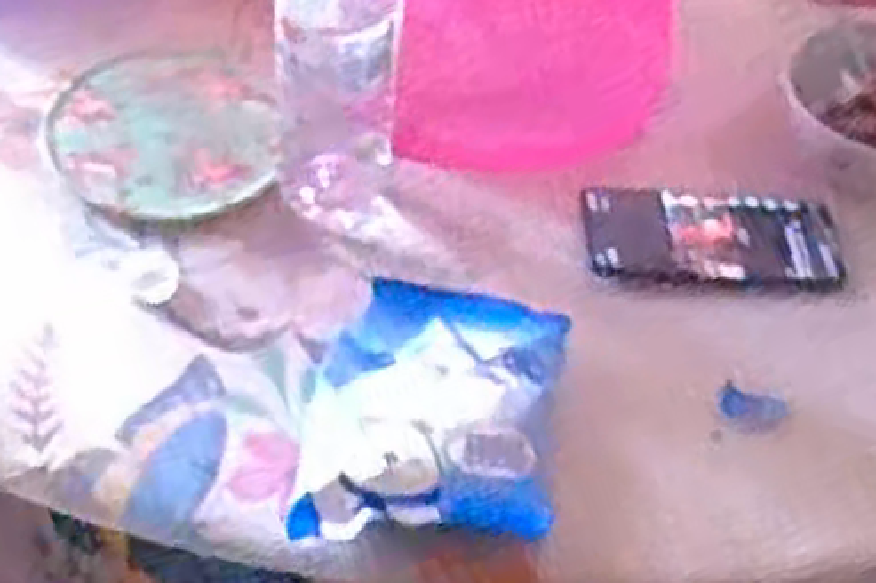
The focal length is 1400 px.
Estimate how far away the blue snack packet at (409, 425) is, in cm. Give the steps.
Opposite edges: (308, 389), (554, 389)
True size parallel to the image plane ≈ 13.1 cm
Size in the image = 554 − 308 = 246 px
Depth = focal length × true size / size in the image = 1400 × 13.1 / 246 = 74.6 cm
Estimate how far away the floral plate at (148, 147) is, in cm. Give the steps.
Opposite edges: (44, 135), (281, 135)
True size parallel to the image plane ≈ 15.1 cm
Size in the image = 281 − 44 = 237 px
Depth = focal length × true size / size in the image = 1400 × 15.1 / 237 = 89.2 cm
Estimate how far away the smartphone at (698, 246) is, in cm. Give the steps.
Opposite edges: (583, 234), (841, 249)
True size parallel to the image plane ≈ 15.7 cm
Size in the image = √((841 − 583)² + (249 − 234)²) = 258 px
Depth = focal length × true size / size in the image = 1400 × 15.7 / 258 = 85.2 cm
